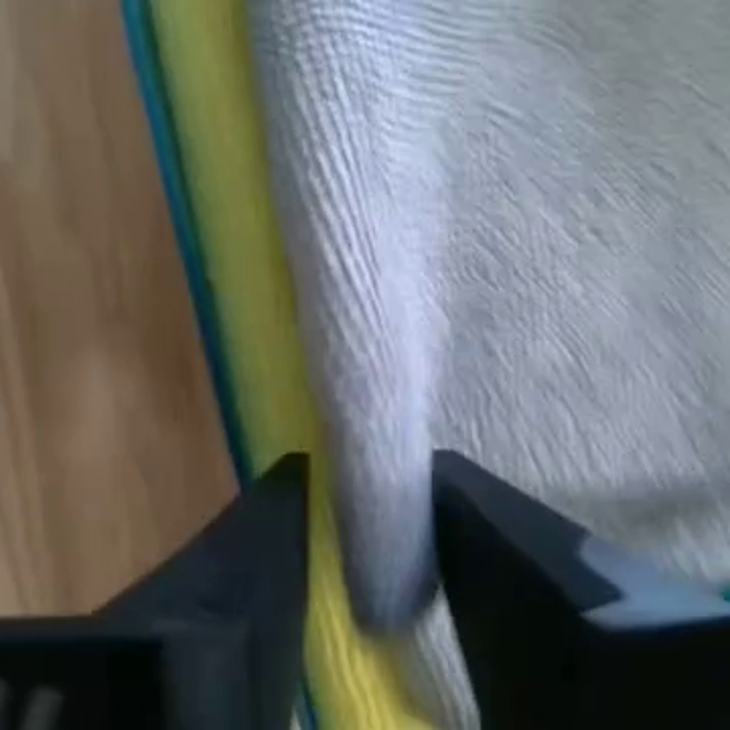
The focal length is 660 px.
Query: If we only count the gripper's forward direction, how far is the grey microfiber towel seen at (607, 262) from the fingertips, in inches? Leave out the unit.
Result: 3.0
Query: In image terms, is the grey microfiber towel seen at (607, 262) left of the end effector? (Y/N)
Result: N
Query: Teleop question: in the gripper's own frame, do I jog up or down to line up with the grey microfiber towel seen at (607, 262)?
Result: up
